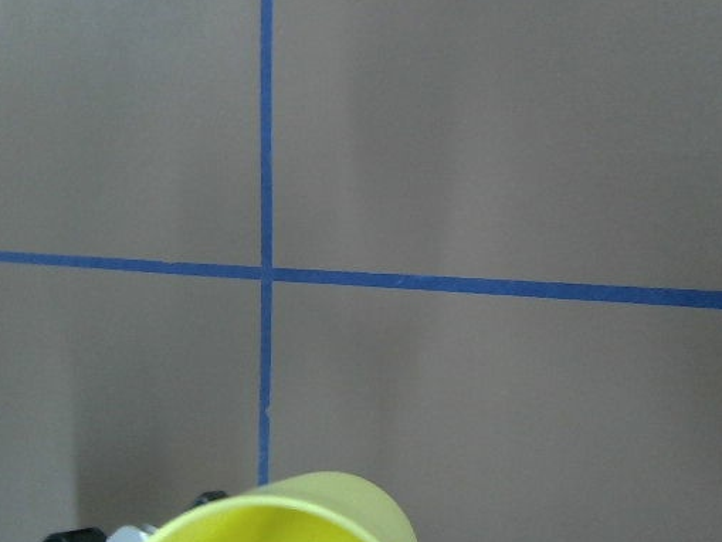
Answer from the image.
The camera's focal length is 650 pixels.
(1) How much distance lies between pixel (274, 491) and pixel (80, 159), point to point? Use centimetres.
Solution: 46.3 centimetres
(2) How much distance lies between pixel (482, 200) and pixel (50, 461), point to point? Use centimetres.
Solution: 47.7 centimetres
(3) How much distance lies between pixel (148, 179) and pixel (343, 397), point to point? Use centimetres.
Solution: 24.3 centimetres
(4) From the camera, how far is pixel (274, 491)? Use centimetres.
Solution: 20.2 centimetres
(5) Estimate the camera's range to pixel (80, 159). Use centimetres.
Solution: 57.6 centimetres
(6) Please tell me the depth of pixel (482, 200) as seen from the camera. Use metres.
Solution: 0.416 metres
